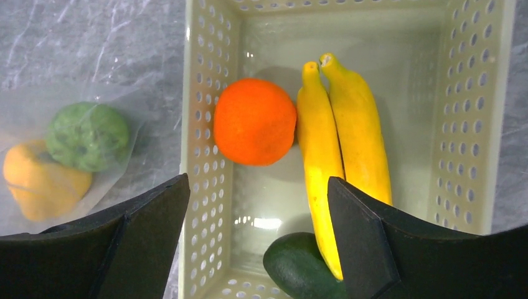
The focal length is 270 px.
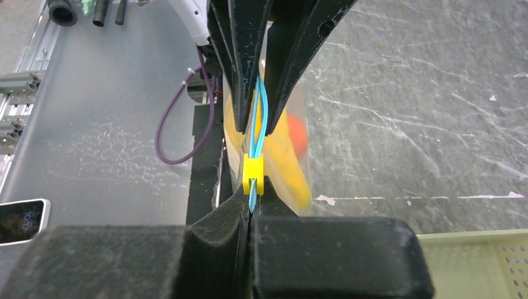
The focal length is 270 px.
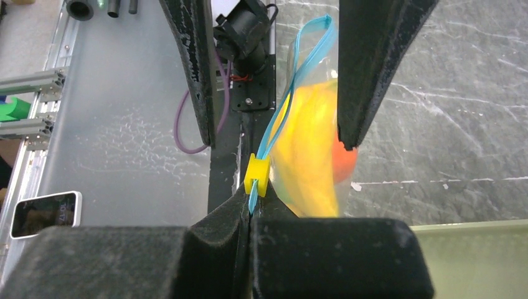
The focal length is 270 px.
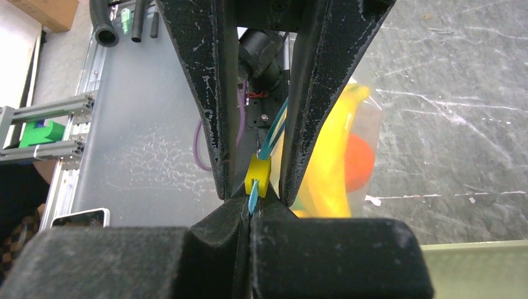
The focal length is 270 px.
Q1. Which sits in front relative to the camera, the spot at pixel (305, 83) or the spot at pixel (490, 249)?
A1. spot at pixel (305, 83)

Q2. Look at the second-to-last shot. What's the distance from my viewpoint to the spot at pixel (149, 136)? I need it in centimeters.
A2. 53.2

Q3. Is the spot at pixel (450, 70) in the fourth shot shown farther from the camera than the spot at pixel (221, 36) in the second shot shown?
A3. yep

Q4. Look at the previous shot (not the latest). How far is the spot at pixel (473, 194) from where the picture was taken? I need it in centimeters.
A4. 38.5

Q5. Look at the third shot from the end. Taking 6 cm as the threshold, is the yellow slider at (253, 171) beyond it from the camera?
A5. yep

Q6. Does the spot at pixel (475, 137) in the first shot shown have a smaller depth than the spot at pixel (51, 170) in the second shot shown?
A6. yep

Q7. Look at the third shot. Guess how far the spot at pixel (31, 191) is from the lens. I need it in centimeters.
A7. 56.0

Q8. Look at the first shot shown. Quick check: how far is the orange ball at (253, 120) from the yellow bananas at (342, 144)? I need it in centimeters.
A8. 7.9

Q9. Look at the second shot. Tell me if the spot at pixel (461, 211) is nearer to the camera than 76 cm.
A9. yep

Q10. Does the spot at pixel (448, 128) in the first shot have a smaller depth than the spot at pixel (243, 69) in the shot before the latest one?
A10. yep

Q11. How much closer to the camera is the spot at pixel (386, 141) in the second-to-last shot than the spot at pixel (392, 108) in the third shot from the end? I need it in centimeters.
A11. 6.9

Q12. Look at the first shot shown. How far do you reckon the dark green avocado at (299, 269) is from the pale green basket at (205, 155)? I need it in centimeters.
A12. 12.2

